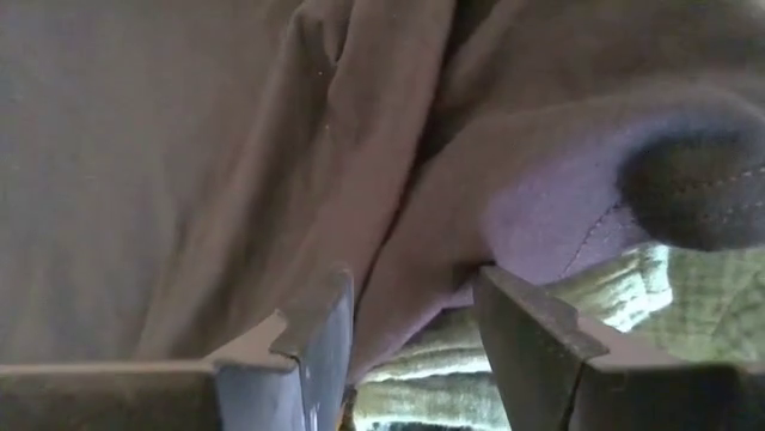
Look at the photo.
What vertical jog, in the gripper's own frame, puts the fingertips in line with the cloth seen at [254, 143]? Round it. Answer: Up by 1 in.
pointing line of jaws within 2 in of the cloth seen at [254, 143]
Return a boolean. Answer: False
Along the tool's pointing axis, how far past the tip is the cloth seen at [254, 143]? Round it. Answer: Roughly 3 in.
